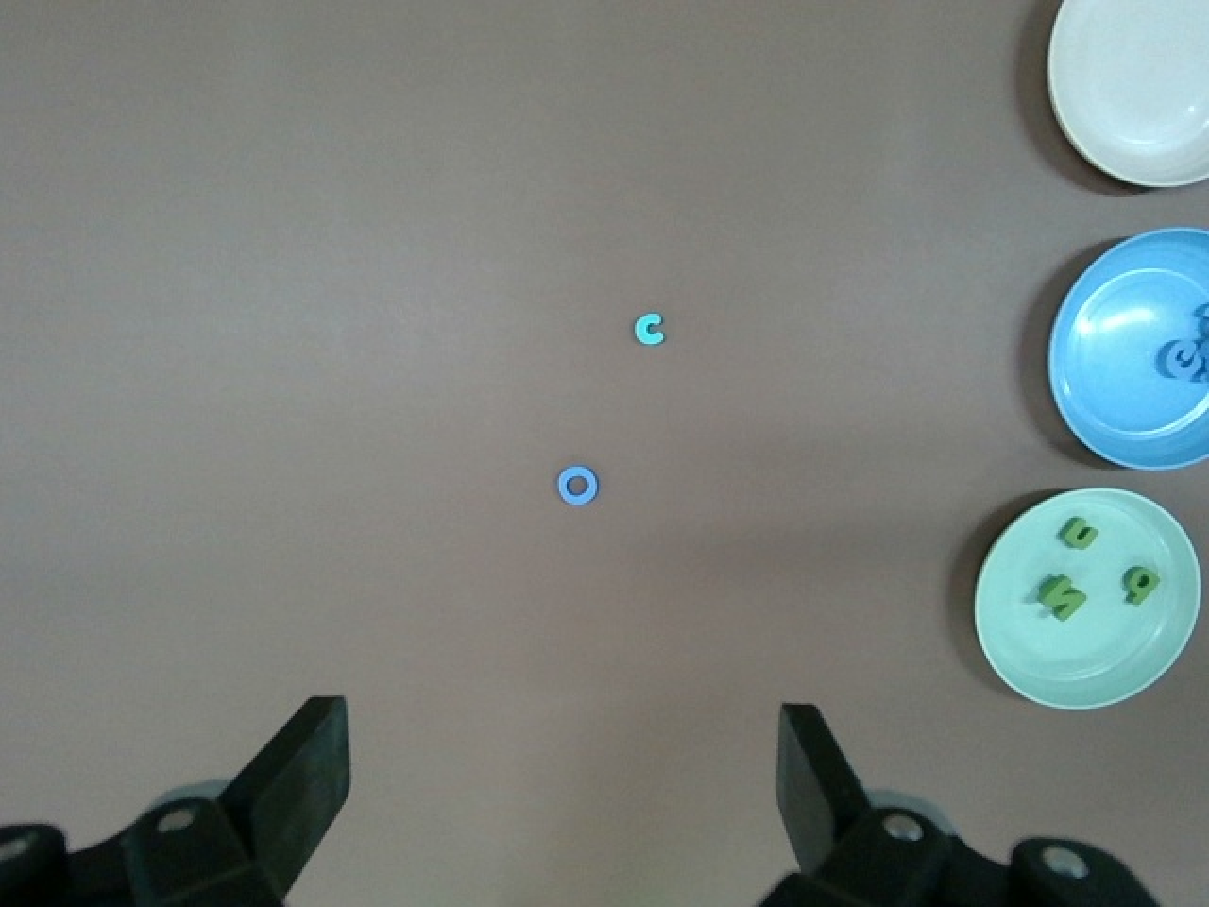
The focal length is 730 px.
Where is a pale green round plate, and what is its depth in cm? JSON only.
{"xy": [1089, 660], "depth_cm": 65.6}
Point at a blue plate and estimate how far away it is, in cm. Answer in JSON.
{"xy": [1130, 325], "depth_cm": 61.9}
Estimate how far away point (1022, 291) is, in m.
0.62
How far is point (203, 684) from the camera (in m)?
0.64
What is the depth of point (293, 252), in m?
0.59
